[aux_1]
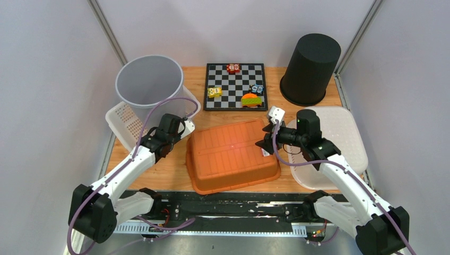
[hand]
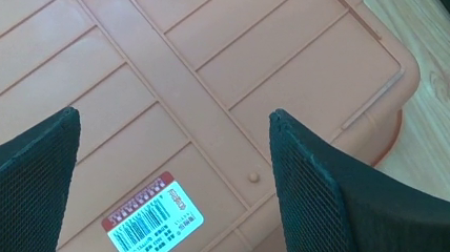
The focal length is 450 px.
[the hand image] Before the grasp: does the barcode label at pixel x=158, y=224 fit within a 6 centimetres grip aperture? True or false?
True
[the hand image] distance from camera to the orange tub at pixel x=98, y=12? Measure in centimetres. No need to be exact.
24 centimetres
